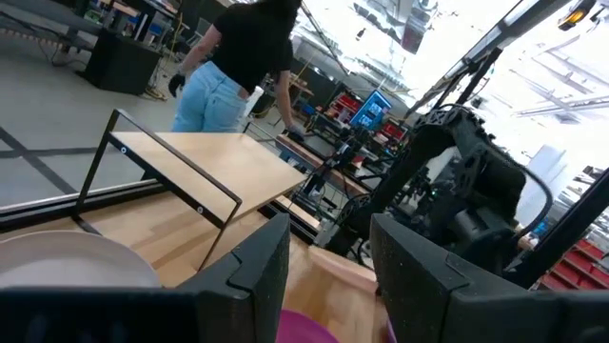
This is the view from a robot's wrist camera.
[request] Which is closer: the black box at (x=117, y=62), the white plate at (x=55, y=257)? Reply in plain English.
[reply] That's the white plate.
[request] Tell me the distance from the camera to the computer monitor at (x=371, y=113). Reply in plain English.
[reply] 277.8cm, roughly.
